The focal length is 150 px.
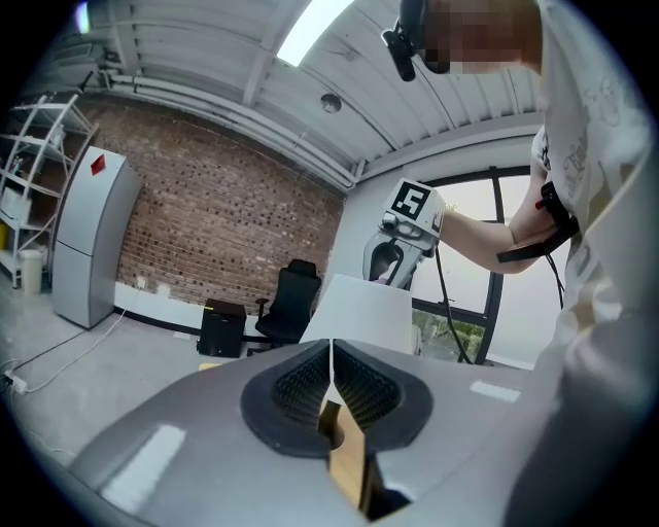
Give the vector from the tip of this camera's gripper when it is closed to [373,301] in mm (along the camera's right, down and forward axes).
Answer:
(61, 6, 117)

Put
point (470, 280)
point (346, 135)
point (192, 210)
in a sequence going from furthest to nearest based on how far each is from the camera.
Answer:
point (346, 135), point (192, 210), point (470, 280)

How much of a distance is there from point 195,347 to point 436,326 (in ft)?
7.890

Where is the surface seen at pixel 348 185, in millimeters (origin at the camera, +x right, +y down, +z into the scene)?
(303, -1117, 2135)

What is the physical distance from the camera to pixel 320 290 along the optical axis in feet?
7.635

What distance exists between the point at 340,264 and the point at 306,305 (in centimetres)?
77.7

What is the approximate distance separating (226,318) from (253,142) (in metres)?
2.084

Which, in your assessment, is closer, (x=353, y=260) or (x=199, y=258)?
(x=199, y=258)

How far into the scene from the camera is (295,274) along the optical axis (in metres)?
1.761

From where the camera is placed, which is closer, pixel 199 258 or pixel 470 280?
pixel 470 280

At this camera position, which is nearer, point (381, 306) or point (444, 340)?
point (381, 306)

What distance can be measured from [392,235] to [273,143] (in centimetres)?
213.3

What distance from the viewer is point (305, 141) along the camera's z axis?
1.549m

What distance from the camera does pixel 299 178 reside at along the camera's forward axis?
199.7 centimetres

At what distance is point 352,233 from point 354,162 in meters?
1.126

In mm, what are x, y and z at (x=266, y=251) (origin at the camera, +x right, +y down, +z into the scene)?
(-757, -129, 1842)

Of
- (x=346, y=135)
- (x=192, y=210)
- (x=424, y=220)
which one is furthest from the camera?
(x=346, y=135)

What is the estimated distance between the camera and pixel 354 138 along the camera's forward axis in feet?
5.537

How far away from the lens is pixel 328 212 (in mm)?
2302

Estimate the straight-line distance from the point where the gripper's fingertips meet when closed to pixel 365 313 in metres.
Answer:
0.121

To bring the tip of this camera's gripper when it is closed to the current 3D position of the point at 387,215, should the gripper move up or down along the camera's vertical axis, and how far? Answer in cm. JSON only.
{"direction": "up", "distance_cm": 13.0}

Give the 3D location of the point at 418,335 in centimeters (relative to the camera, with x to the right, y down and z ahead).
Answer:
(93.9, 75.7, 139.6)

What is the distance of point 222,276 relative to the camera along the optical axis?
5.172 feet

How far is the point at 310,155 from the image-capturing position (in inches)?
68.26

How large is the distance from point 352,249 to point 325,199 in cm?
88.8

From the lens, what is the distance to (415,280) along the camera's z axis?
5.027 ft

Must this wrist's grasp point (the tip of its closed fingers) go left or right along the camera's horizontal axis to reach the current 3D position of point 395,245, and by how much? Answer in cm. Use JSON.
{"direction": "right", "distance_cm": 10.8}
